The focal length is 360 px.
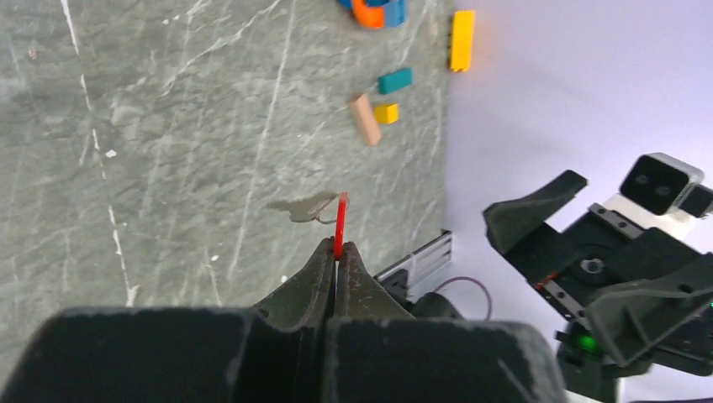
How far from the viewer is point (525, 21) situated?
0.633 m

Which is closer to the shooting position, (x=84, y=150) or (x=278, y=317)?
(x=278, y=317)

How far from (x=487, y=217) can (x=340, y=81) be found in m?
0.289

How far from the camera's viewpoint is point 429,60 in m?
0.637

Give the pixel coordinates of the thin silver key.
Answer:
[303, 207]

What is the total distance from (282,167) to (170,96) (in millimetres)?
146

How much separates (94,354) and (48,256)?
325 millimetres

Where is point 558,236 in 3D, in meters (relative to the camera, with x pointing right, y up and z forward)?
(0.181, -0.029, 0.322)

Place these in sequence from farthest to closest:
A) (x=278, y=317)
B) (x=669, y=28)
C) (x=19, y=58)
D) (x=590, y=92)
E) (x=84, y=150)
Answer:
(x=590, y=92) → (x=669, y=28) → (x=84, y=150) → (x=19, y=58) → (x=278, y=317)

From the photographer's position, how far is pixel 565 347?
37.0 centimetres

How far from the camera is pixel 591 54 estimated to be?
582mm

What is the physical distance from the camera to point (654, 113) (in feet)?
1.800

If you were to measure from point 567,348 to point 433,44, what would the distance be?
51.3 cm

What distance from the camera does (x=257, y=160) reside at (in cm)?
40.5

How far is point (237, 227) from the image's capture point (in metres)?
0.401

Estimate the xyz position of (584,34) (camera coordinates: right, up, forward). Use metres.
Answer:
(0.372, 0.275, 0.583)

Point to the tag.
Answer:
(340, 220)

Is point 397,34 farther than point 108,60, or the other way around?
point 397,34

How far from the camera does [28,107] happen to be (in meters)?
0.253
